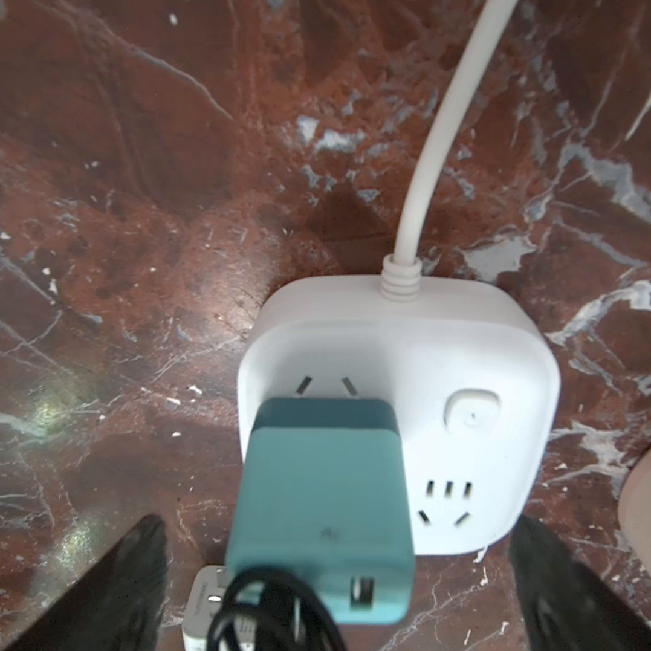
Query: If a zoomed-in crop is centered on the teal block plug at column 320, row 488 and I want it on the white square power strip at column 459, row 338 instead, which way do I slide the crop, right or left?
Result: right
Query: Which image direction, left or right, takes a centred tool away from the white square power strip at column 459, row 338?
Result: left
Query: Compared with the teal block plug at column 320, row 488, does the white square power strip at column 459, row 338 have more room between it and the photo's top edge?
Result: no
